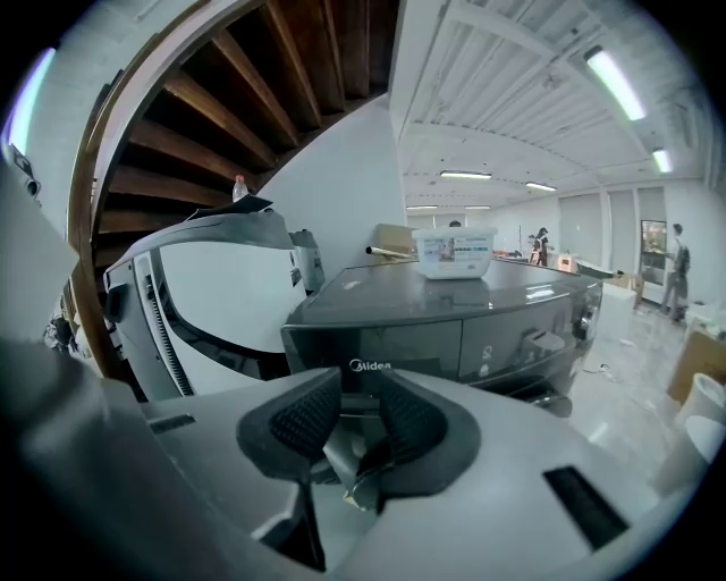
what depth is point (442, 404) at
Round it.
Roughly 6 cm
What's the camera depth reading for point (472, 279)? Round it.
Roughly 30 cm
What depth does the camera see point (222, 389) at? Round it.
Roughly 32 cm
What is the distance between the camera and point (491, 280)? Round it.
Roughly 28 cm
